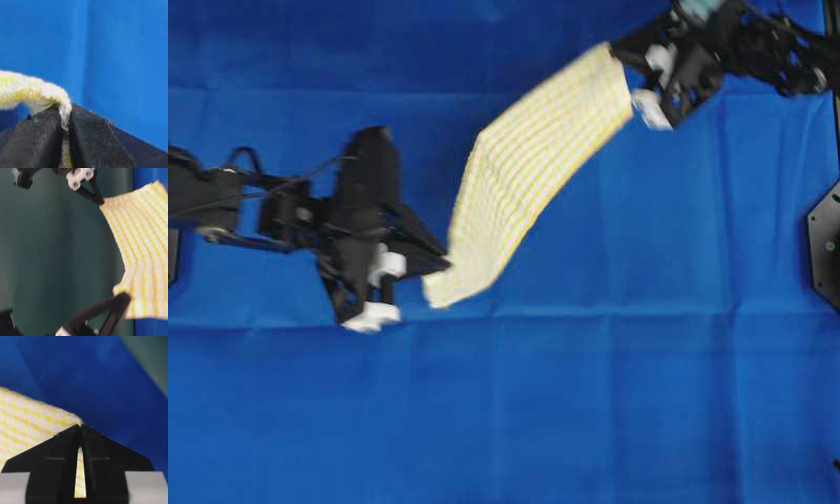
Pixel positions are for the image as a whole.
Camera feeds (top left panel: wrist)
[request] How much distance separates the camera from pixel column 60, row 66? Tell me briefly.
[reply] Close to 30.9 centimetres.
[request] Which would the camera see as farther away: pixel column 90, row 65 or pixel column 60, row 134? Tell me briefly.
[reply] Pixel column 90, row 65.
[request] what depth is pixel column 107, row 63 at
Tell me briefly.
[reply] Maybe 32.0 centimetres.
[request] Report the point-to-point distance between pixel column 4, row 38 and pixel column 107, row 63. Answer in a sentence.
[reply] My estimate is 8.0 centimetres.
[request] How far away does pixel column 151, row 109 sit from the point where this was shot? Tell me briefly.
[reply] Approximately 32.0 centimetres.
